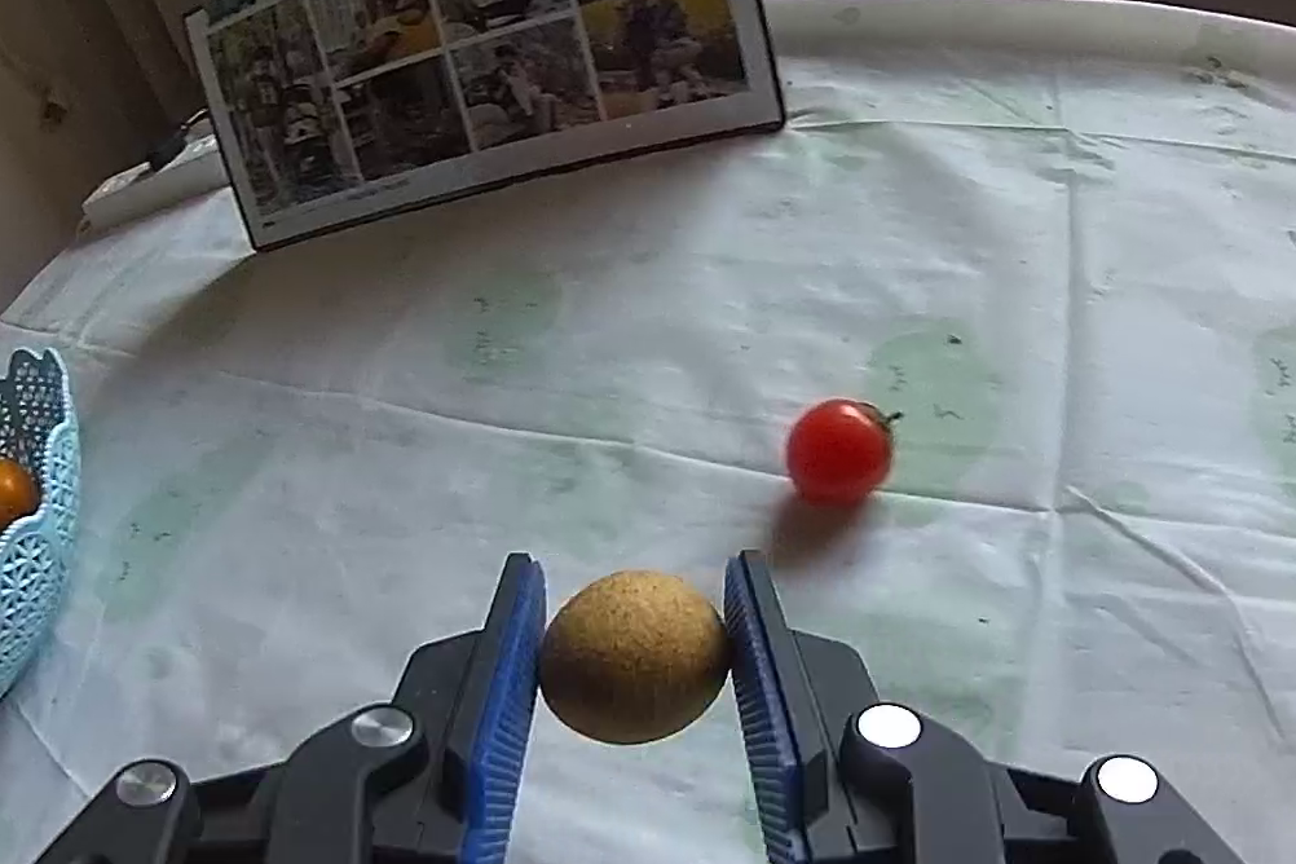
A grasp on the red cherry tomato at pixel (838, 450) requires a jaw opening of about 3 cm.
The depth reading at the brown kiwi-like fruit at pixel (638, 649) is 11 cm.
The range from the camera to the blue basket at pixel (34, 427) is 30 cm.
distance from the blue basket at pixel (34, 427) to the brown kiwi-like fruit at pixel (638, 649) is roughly 35 cm
